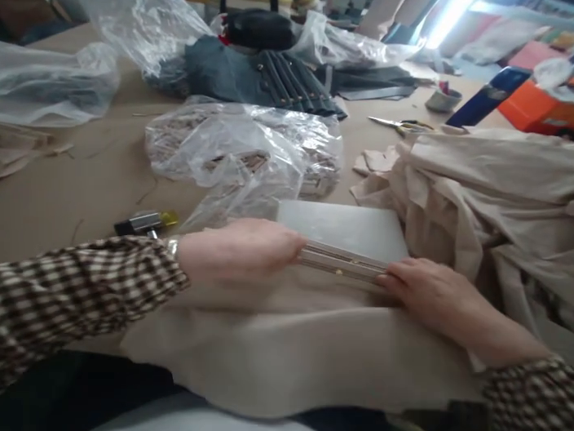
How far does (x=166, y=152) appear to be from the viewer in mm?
419

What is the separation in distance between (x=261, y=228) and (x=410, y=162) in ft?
1.069

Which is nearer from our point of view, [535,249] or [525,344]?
[525,344]

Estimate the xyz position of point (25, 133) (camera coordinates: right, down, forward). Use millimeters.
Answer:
(-446, -186, 420)

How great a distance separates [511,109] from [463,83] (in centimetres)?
32.2

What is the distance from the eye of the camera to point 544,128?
74.5cm

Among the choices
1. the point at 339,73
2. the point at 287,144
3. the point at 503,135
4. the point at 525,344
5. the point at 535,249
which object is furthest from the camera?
the point at 339,73

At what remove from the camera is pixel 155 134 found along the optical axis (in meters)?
0.431

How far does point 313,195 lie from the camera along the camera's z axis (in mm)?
455

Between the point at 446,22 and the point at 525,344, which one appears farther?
the point at 446,22

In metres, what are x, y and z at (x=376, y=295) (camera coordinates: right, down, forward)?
(0.106, 0.124, 0.316)

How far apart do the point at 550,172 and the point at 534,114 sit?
1.858 ft

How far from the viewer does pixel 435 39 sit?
869mm

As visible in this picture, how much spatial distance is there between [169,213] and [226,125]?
187 mm

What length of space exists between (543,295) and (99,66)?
1.003 metres

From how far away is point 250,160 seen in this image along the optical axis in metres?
0.452

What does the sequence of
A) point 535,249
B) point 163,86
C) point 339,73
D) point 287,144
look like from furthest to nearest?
point 339,73 → point 163,86 → point 535,249 → point 287,144

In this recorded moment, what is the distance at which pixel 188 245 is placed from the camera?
0.682ft

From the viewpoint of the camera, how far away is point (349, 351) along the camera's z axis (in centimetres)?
26.5

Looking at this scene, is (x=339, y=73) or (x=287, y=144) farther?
(x=339, y=73)

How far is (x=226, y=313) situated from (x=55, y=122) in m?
0.513

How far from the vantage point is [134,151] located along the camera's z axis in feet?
1.516

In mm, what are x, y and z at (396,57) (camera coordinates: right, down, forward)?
(369, -708, 806)
